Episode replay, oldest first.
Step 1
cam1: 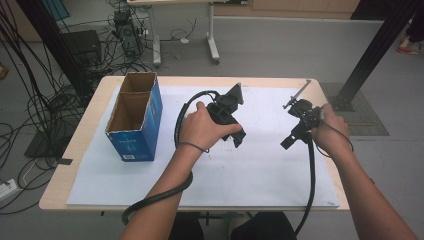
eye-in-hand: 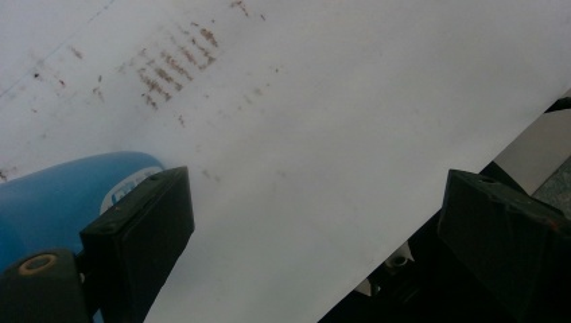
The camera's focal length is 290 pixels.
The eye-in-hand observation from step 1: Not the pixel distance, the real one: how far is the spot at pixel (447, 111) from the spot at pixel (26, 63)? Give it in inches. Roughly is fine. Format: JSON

{"value_in": 13}

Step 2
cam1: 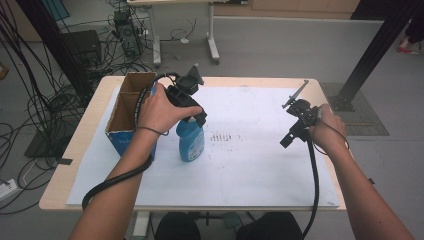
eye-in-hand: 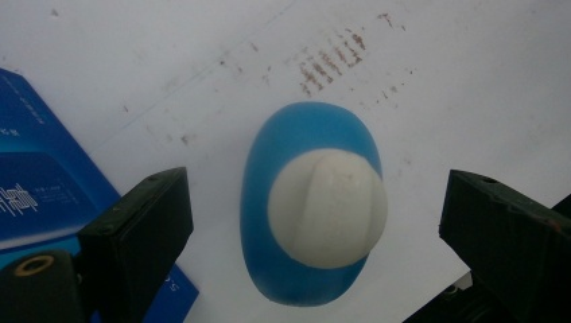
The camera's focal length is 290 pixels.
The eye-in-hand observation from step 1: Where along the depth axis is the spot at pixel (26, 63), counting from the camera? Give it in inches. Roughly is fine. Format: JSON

{"value_in": 8}

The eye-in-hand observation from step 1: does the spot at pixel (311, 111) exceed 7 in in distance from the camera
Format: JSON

{"value": true}

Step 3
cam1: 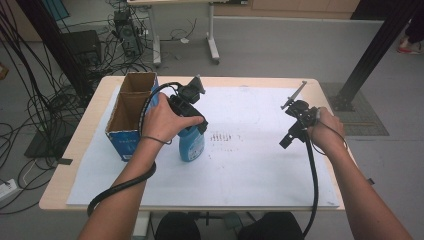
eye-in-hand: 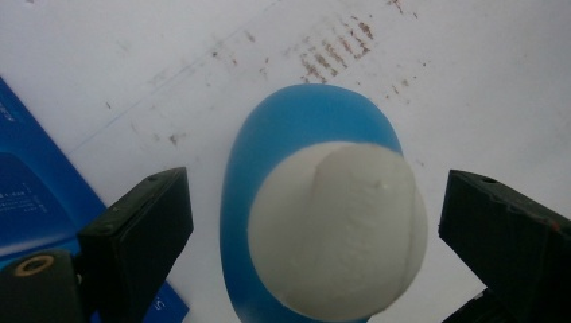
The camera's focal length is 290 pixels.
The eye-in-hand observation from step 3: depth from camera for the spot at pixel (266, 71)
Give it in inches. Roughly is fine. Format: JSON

{"value_in": 9}

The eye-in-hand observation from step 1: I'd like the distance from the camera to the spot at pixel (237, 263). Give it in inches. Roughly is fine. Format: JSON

{"value_in": 10}

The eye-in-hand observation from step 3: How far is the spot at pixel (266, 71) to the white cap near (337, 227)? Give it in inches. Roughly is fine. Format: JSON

{"value_in": 8}

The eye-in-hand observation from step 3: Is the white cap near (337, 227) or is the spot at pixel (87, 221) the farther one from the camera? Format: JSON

{"value": "spot at pixel (87, 221)"}

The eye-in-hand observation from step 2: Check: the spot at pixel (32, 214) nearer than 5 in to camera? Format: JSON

{"value": false}

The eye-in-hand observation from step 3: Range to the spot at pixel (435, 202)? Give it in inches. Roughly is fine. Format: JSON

{"value_in": 10}

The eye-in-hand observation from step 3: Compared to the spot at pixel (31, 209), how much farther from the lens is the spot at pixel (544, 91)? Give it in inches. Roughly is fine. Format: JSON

{"value_in": 3}

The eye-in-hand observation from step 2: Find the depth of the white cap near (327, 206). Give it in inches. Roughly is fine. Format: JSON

{"value_in": 3}

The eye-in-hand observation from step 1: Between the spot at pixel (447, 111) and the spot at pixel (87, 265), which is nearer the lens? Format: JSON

{"value": "spot at pixel (87, 265)"}

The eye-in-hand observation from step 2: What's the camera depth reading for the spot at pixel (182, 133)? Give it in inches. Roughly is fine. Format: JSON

{"value_in": 10}

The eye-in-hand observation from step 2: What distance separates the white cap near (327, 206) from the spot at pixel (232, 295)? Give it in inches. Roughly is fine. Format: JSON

{"value_in": 9}

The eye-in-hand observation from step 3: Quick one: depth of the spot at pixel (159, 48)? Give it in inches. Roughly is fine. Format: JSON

{"value_in": 9}

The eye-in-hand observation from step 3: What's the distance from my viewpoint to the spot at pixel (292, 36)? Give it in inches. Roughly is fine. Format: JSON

{"value_in": 9}

